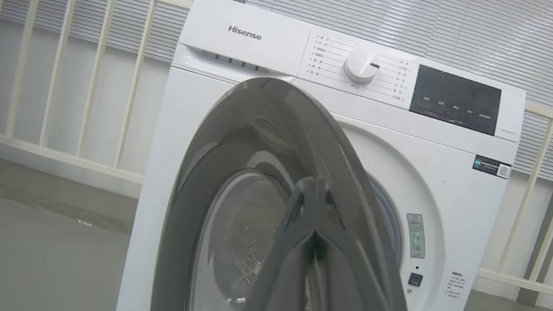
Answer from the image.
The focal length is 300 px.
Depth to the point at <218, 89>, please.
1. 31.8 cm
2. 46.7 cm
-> 2.
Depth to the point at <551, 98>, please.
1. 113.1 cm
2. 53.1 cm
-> 1.
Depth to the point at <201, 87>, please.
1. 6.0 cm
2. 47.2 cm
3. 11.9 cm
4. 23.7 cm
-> 2.
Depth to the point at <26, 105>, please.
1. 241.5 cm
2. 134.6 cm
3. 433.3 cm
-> 2.
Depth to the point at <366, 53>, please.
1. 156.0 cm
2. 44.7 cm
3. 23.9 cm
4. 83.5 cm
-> 2.
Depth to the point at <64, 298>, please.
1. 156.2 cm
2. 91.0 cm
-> 2.
